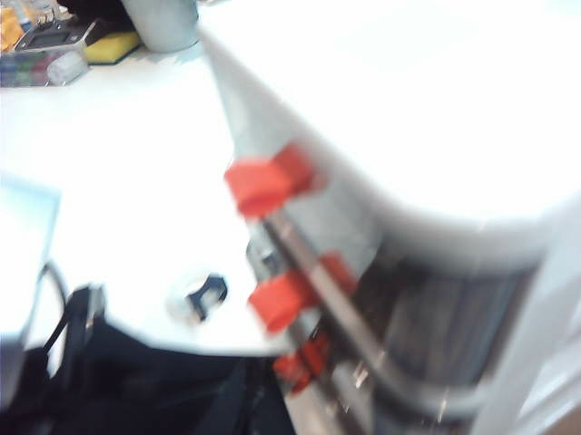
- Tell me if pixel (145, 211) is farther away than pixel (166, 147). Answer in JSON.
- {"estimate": false}
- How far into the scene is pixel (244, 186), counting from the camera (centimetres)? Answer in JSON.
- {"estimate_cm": 10.4}
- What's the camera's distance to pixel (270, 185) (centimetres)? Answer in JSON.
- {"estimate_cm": 10.3}
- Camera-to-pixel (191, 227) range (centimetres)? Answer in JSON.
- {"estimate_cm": 43.6}
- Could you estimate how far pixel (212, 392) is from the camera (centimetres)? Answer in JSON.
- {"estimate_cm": 15.6}
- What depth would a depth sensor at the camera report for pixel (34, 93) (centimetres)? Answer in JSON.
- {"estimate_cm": 78.2}
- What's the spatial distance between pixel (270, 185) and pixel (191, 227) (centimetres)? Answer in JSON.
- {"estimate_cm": 35.0}
